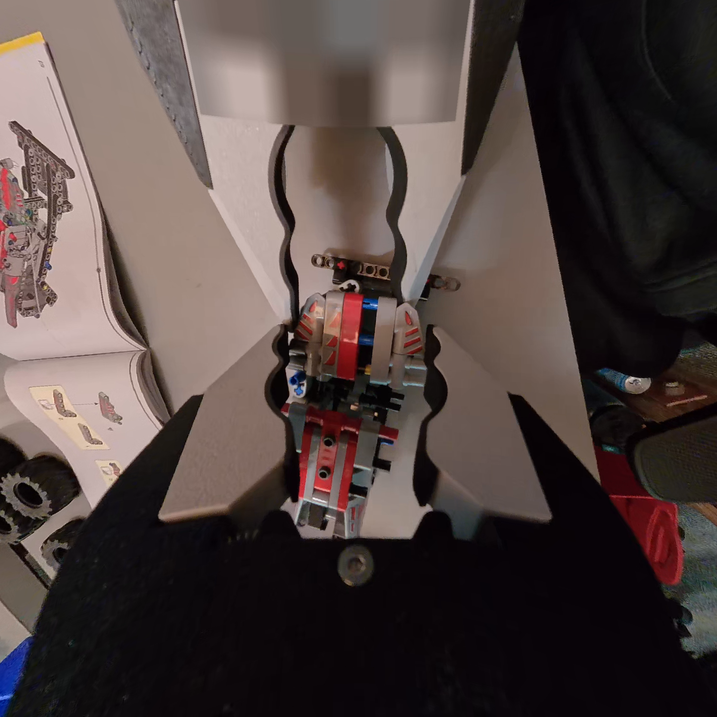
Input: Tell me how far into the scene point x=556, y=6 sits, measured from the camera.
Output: Somewhere near 0.158 m.
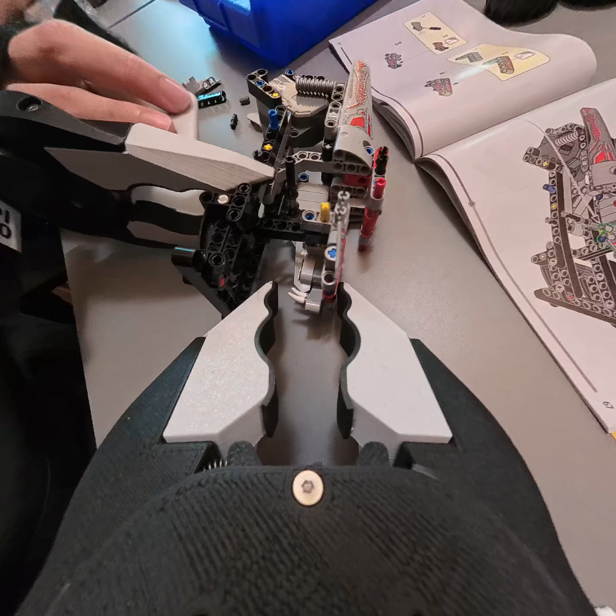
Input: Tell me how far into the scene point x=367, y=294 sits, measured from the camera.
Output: Somewhere near 0.163 m.
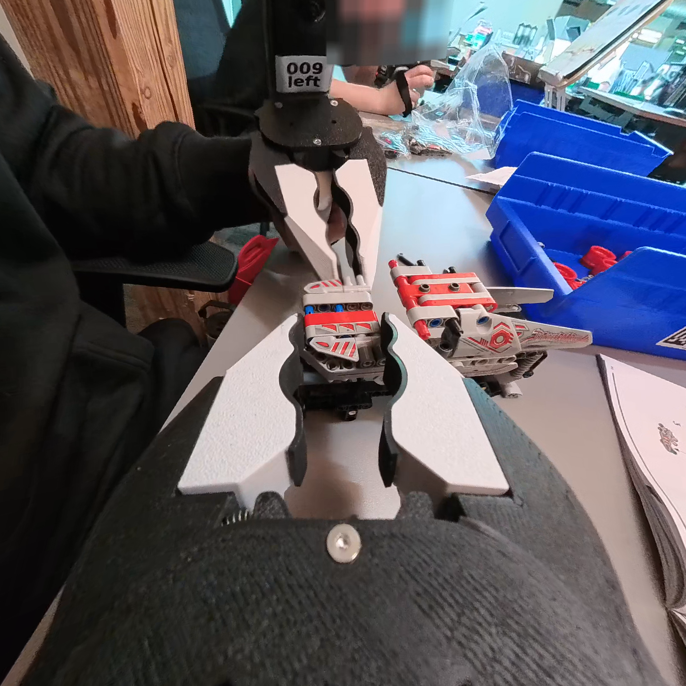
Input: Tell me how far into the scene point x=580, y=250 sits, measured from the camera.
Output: Somewhere near 0.406 m.
